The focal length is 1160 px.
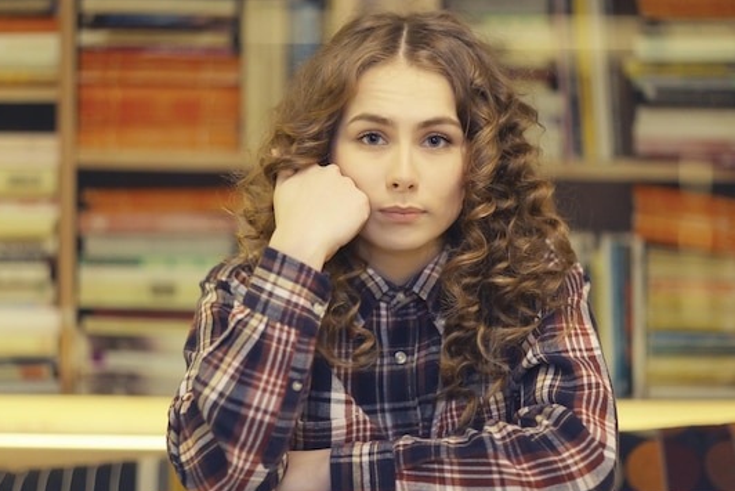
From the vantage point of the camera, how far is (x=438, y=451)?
1316 millimetres

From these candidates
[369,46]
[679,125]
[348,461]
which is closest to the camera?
[348,461]

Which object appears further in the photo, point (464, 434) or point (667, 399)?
point (667, 399)

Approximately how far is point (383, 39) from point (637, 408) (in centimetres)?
120

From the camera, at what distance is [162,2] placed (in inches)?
95.3

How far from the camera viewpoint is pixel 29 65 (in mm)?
2426

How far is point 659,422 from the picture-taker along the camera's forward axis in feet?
7.84

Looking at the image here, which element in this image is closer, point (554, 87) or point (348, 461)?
point (348, 461)

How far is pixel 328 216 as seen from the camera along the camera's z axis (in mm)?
1416

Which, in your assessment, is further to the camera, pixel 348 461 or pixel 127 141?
pixel 127 141

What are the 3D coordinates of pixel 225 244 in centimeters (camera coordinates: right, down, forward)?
(-30, 0, 248)

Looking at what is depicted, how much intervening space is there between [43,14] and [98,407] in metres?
0.83

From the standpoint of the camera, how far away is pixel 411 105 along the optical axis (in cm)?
147

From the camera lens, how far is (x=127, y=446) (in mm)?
2398

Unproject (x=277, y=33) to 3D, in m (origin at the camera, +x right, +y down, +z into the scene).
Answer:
(-0.19, -0.44, 2.43)

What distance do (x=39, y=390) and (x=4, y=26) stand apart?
0.77 metres

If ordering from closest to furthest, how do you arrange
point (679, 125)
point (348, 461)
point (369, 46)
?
1. point (348, 461)
2. point (369, 46)
3. point (679, 125)

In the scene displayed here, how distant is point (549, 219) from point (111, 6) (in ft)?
3.97

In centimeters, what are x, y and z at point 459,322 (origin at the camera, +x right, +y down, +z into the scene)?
(12, 10, 153)

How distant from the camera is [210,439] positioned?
134 cm

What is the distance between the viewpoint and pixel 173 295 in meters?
2.48

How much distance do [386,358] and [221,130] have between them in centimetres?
102

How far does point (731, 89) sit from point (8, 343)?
5.28 ft
